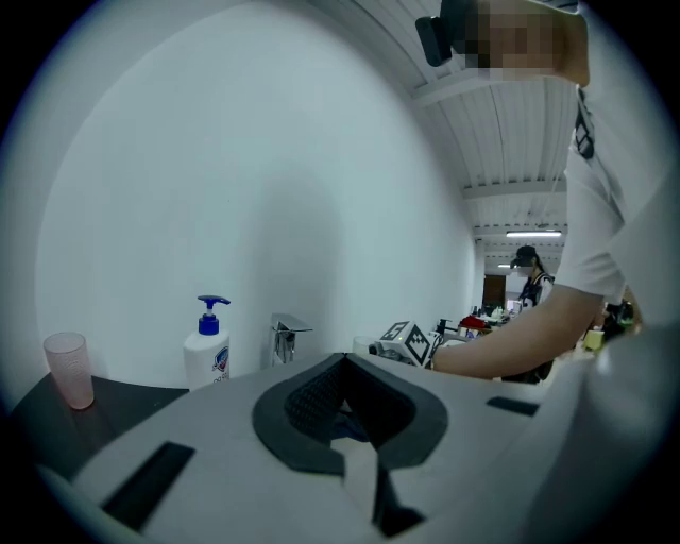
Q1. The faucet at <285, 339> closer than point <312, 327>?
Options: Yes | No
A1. Yes

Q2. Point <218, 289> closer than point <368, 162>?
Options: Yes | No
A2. Yes

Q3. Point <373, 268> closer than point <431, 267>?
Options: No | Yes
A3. Yes

